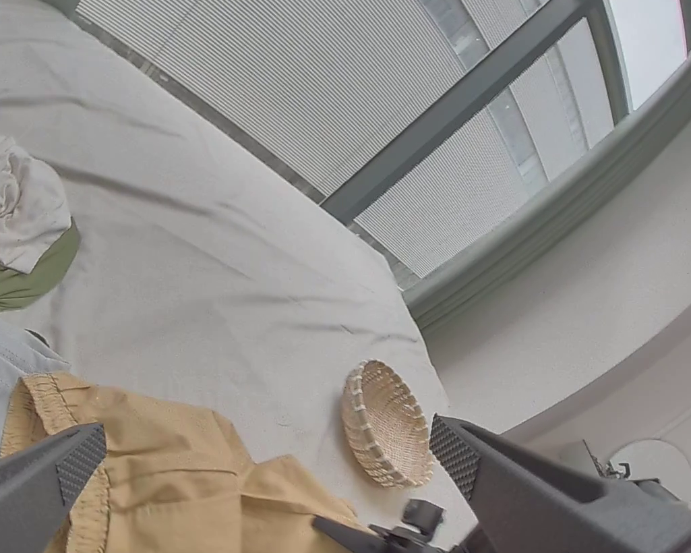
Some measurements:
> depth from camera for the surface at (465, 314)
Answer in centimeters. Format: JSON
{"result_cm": 221.9}
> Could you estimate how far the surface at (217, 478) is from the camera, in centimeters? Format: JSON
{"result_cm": 25.5}
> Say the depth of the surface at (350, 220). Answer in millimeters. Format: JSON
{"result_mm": 1618}
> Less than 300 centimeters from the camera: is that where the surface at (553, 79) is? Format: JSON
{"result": true}
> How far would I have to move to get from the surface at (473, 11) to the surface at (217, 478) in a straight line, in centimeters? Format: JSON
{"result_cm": 168.8}
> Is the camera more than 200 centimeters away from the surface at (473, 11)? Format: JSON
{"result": false}
